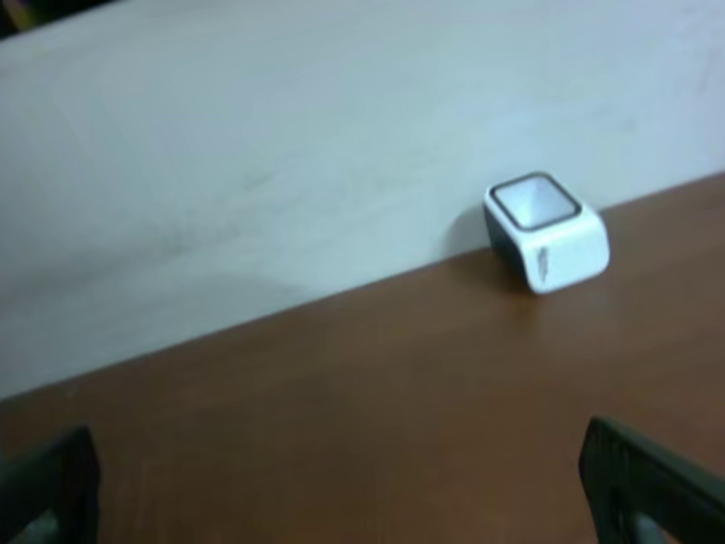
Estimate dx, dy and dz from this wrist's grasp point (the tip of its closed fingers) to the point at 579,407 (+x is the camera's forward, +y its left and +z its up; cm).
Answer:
(28.3, -17.0, -6.9)

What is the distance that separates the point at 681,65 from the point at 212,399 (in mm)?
653

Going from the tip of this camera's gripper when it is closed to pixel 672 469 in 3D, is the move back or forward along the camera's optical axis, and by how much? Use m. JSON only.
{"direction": "back", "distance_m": 0.022}

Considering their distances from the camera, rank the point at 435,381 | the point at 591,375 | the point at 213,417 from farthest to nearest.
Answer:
the point at 213,417 > the point at 435,381 > the point at 591,375

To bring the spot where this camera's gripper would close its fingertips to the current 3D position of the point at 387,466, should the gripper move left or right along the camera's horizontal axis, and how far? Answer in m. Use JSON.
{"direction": "right", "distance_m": 0.024}

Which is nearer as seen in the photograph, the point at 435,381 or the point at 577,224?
the point at 435,381

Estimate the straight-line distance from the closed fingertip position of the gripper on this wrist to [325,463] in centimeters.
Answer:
32.6

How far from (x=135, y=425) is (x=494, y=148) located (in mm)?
510

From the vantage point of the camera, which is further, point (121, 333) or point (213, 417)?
point (121, 333)

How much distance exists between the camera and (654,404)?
36.3cm

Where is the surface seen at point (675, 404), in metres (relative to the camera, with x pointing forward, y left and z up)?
(0.359, -0.226, -0.095)

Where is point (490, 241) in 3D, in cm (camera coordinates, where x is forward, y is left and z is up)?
(64.0, -16.4, 4.0)

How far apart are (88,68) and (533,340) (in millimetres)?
526

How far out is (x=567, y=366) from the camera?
16.52 inches

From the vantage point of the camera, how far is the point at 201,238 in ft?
1.923

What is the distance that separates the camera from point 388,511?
1.126ft

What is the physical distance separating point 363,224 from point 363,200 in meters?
0.031

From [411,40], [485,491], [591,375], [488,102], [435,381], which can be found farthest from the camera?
[488,102]

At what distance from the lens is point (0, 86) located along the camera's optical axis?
19.51 inches

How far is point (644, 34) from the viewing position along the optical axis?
0.558 meters

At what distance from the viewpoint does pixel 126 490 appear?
1.398 feet

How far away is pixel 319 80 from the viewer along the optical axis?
53.2cm

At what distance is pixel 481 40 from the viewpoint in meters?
0.538

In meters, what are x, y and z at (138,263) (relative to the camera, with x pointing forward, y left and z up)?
(0.589, 0.275, 0.010)

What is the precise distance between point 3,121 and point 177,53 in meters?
0.203

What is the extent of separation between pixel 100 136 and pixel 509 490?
52.5 cm

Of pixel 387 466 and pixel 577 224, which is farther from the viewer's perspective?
pixel 577 224
